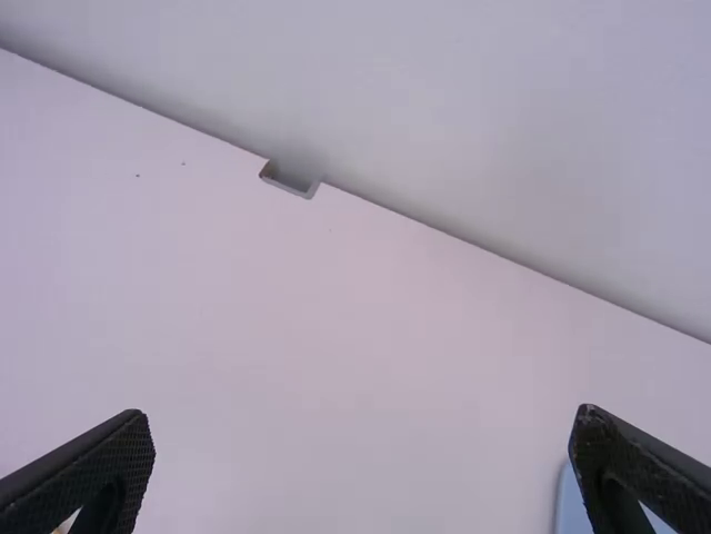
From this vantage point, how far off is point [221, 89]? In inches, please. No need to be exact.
19 inches or so.
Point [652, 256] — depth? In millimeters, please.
The depth is 451 millimeters.
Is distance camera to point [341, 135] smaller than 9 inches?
No
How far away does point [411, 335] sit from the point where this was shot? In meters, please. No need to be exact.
Depth: 0.43 meters.
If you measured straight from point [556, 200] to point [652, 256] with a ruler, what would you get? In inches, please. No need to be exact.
Roughly 5 inches.
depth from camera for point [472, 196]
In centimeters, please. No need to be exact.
It's 47 centimeters away.
